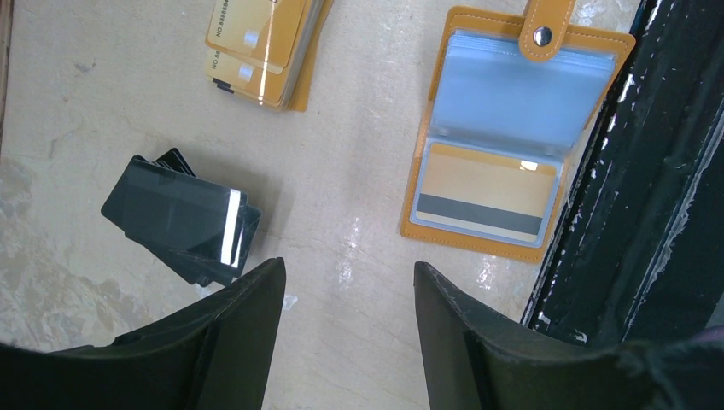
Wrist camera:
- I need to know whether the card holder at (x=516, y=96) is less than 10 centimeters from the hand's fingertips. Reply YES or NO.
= NO
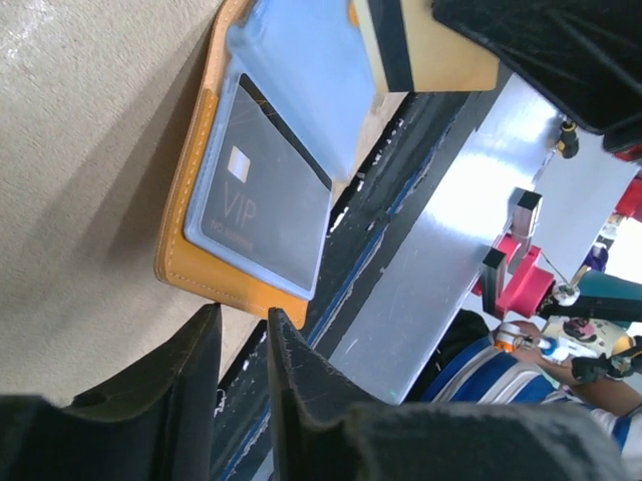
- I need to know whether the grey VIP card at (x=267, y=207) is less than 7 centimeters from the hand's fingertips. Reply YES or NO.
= YES
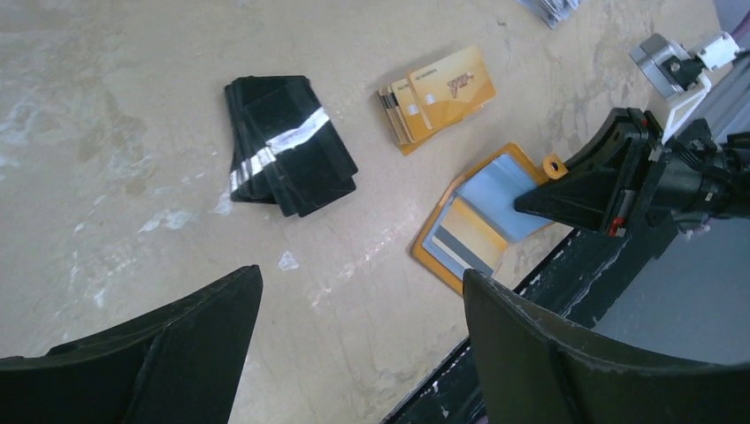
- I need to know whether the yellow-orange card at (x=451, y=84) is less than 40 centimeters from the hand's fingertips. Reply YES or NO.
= YES
